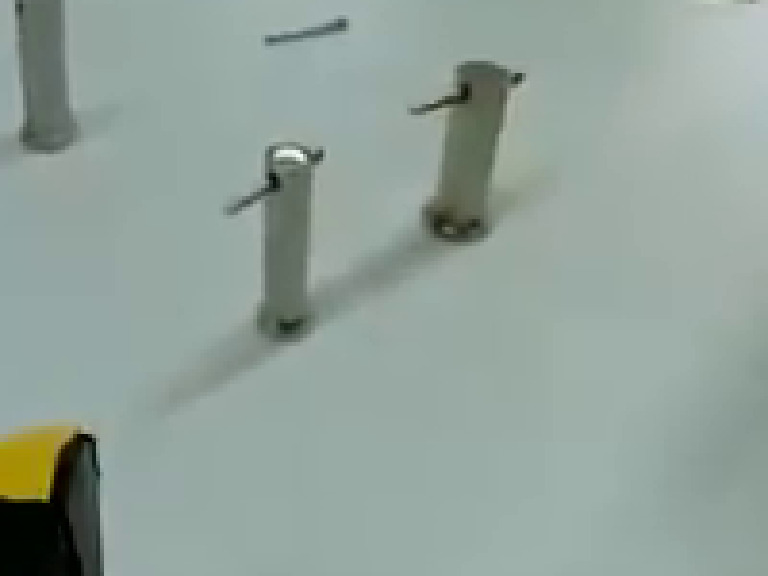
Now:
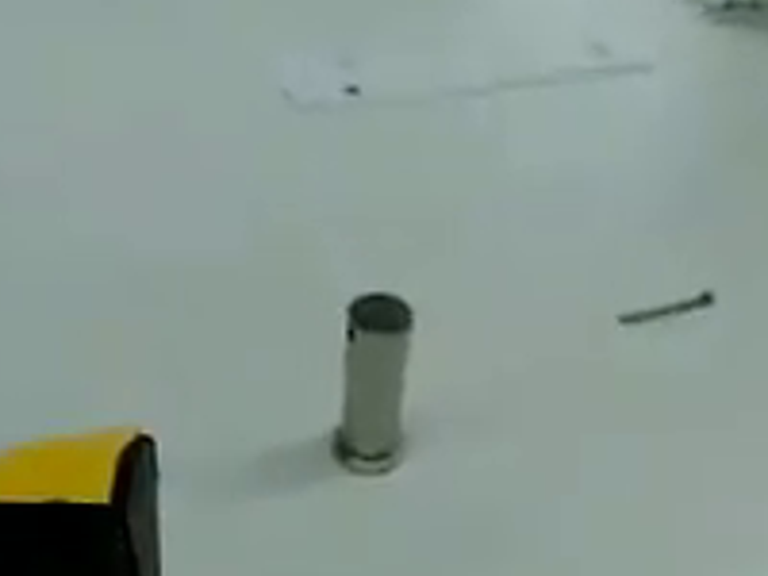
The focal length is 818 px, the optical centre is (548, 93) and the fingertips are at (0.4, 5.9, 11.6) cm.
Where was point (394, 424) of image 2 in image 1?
[66, 110]
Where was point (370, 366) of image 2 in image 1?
[38, 58]
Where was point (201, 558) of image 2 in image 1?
out of view
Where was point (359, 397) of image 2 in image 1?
[34, 91]
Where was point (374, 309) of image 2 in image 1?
out of view
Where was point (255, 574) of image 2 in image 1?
out of view
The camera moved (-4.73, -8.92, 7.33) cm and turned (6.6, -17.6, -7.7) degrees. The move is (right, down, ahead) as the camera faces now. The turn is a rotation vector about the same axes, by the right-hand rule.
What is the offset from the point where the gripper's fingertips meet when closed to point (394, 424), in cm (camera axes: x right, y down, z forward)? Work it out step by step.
In image 1: (66, 110)
Lens distortion: too large to triangulate
Depth ~ 24.6 cm
Right of the camera ~ -5.0 cm
Down from the camera ~ 10.7 cm
Offset = (right, down, depth) - fingertips = (-5.0, 10.7, 24.6) - (0.4, 5.9, 11.6) = (-5.4, 4.8, 13.0) cm
Is that point where the fingertips would close? no
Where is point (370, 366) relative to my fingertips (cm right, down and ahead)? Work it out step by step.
In image 1: (38, 58)
Lens distortion: too large to triangulate
Depth ~ 23.0 cm
Right of the camera ~ -5.3 cm
Down from the camera ~ 8.2 cm
Offset = (right, down, depth) - fingertips = (-5.3, 8.2, 23.0) - (0.4, 5.9, 11.6) = (-5.7, 2.3, 11.4) cm
Is that point where the fingertips would close? no
